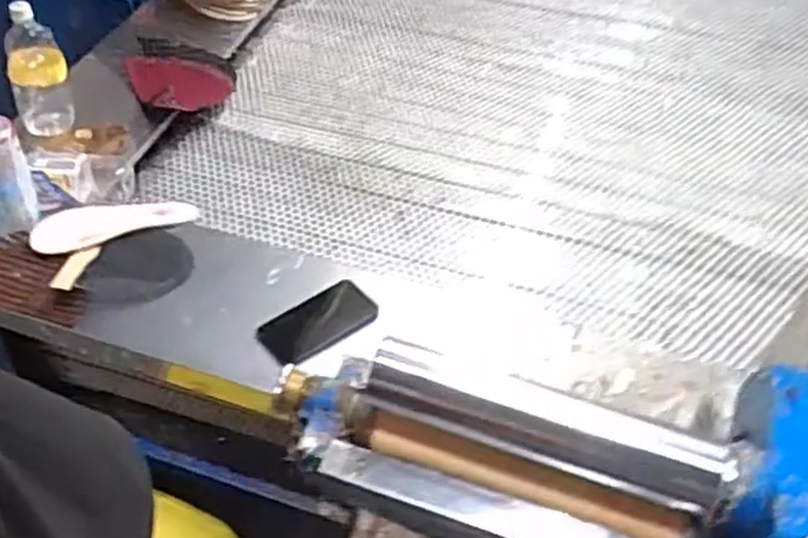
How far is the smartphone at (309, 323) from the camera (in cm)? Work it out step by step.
Opposite edges: (267, 352), (368, 295)
Physical span across the view ≈ 15.4 cm
Apparent span = √((368 - 267)² + (352 - 295)²) = 116 px
Focal length ≈ 790 px
Depth = focal length × physical span / apparent span = 790 × 15.4 / 116 = 104.9 cm
